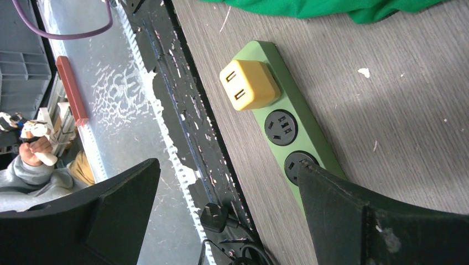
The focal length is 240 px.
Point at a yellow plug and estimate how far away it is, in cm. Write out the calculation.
Pixel: (249, 85)
Edges: (237, 60), (261, 107)
Size in pixels = √((261 - 237)² + (107 - 60)²) = 53 px
Real size ≈ 4.5 cm
Distance = focal length · real size / size in pixels = 240 · 4.5 / 53 = 20.4 cm
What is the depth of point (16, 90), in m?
0.881
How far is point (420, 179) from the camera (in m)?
0.191
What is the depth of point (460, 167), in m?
0.174
